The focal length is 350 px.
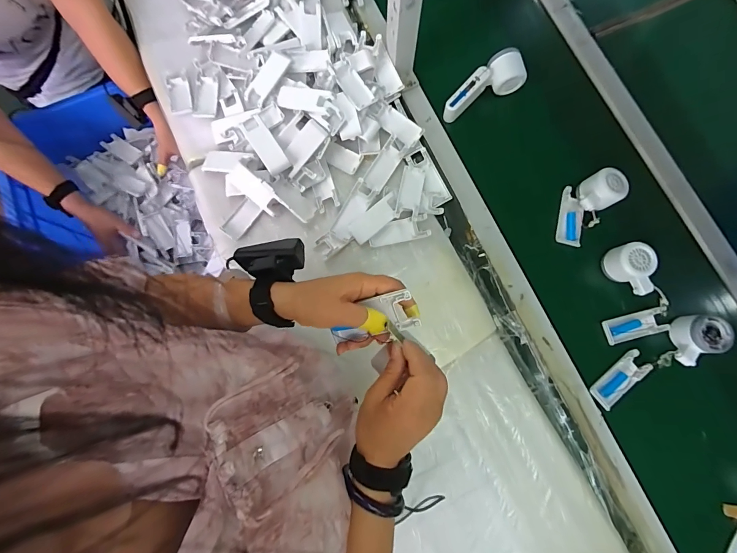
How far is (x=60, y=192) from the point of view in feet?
2.309

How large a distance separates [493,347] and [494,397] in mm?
79

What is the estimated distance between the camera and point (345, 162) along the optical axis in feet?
2.017

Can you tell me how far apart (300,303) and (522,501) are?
47.8 cm

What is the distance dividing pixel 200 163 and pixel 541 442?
741 millimetres

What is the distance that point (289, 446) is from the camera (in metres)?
0.296

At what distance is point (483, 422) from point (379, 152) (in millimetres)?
482

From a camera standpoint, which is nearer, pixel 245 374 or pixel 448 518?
pixel 245 374

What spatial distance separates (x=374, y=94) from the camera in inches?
23.69

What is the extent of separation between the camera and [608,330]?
57.0cm

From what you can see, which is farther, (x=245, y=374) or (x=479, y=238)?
(x=479, y=238)

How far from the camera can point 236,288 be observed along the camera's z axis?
1.189ft

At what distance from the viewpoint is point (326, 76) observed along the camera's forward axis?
0.605m

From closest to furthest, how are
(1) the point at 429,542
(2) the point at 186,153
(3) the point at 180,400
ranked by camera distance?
(3) the point at 180,400, (1) the point at 429,542, (2) the point at 186,153

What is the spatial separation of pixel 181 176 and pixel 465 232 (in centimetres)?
64.6

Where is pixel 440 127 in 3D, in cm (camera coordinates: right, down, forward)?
(13.4, -27.7, 64.4)

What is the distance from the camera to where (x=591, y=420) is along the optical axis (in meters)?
0.548

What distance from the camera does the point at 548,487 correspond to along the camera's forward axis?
20.73 inches

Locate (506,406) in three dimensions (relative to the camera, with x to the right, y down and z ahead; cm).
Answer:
(21.9, 20.7, 55.0)

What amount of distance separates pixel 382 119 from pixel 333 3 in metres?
0.263

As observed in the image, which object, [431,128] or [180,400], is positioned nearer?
[180,400]

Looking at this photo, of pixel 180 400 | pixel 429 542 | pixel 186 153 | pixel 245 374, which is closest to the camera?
pixel 180 400

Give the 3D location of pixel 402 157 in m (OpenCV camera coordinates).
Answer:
(0.060, -0.211, 0.611)
